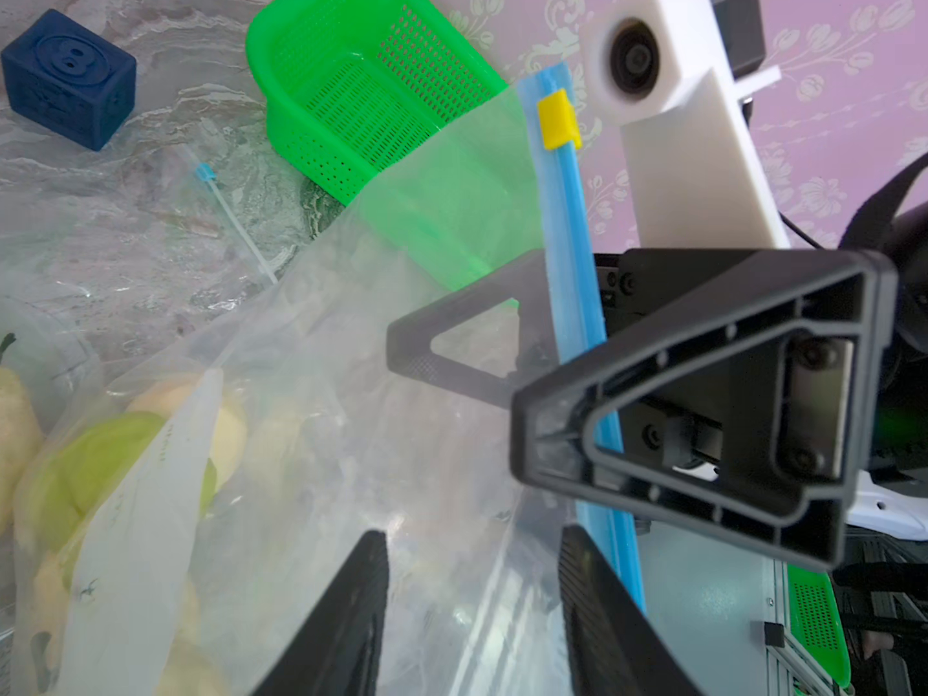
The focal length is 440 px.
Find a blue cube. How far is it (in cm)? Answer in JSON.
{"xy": [68, 74], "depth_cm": 29.8}
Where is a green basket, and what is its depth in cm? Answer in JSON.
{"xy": [366, 69], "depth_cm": 54.1}
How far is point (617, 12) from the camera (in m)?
0.130
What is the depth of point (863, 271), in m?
0.087
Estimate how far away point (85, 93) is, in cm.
30.0
